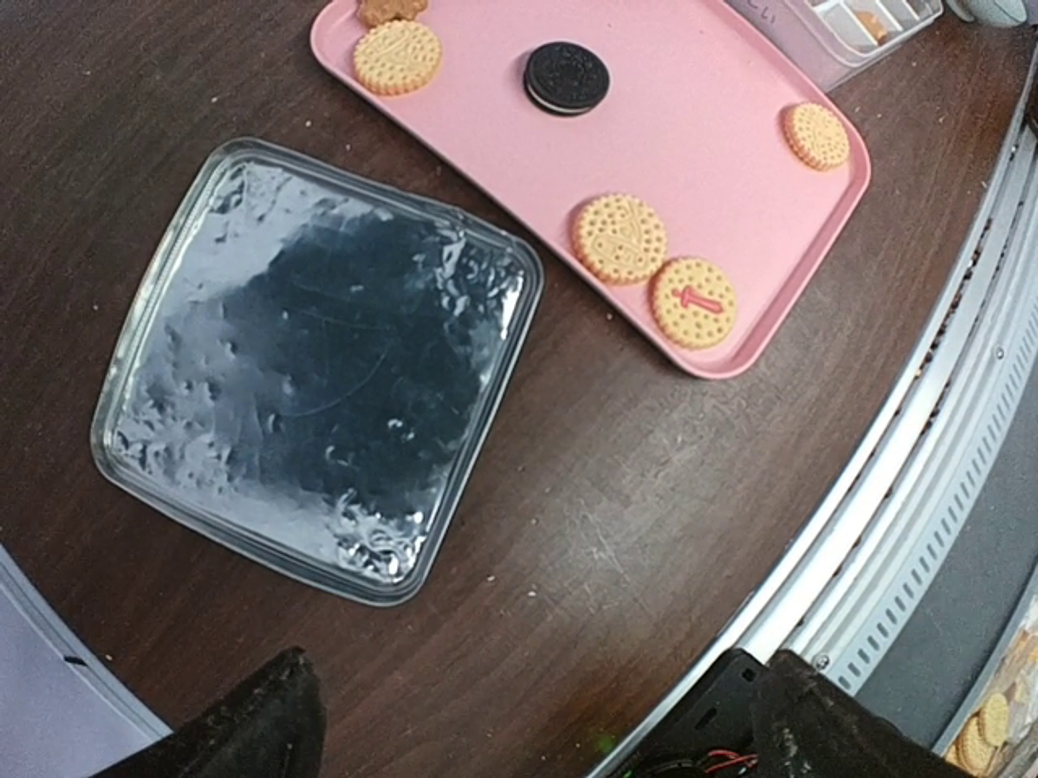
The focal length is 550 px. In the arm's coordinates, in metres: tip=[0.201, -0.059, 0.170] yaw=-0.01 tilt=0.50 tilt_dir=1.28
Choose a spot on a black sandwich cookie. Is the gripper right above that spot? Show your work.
Black sandwich cookie: pixel (568, 76)
Where the gripper would land: (488, 533)
Gap right in the picture ≈ 0.036 m
Gap up in the picture ≈ 0.237 m
Picture right, in the arm's axes = (cos(yaw), sin(yaw)) = (cos(-0.01), sin(-0.01)) = (1.000, -0.010)
Picture up, in the arm's axes = (-sin(yaw), cos(yaw)) = (0.010, 1.000)
Move = gap right × picture right + gap up × picture up = 0.036 × (1.000, -0.010) + 0.237 × (0.010, 1.000) = (0.038, 0.237) m
New position = tip + move = (0.201, -0.059) + (0.038, 0.237) = (0.239, 0.178) m
Distance to move = √(0.038² + 0.237²) = 0.240 m
Lined up (within 0.02 m)? 0.240 ≥ 0.02, so no
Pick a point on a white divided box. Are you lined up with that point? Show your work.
White divided box: pixel (834, 39)
Where the gripper would land: (488, 533)
Gap right in the picture ≈ 0.195 m
Gap up in the picture ≈ 0.284 m
Picture right, in the arm's axes = (cos(yaw), sin(yaw)) = (cos(-0.01), sin(-0.01)) = (1.000, -0.010)
Picture up, in the arm's axes = (-sin(yaw), cos(yaw)) = (0.010, 1.000)
Move = gap right × picture right + gap up × picture up = 0.195 × (1.000, -0.010) + 0.284 × (0.010, 1.000) = (0.198, 0.282) m
New position = tip + move = (0.201, -0.059) + (0.198, 0.282) = (0.399, 0.223) m
Distance to move = √(0.198² + 0.282²) = 0.345 m
Lined up (within 0.02 m)? 0.345 ≥ 0.02, so no
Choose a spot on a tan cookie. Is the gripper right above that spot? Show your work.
Tan cookie: pixel (398, 55)
Where the gripper would land: (488, 533)
Gap right in the picture ≈ -0.055 m
Gap up in the picture ≈ 0.242 m
Picture right, in the arm's axes = (cos(yaw), sin(yaw)) = (cos(-0.01), sin(-0.01)) = (1.000, -0.010)
Picture up, in the arm's axes = (-sin(yaw), cos(yaw)) = (0.010, 1.000)
Move = gap right × picture right + gap up × picture up = -0.055 × (1.000, -0.010) + 0.242 × (0.010, 1.000) = (-0.053, 0.243) m
New position = tip + move = (0.201, -0.059) + (-0.053, 0.243) = (0.148, 0.184) m
Distance to move = √((-0.053)² + 0.243²) = 0.249 m
Lined up (within 0.02 m)? 0.249 ≥ 0.02, so no
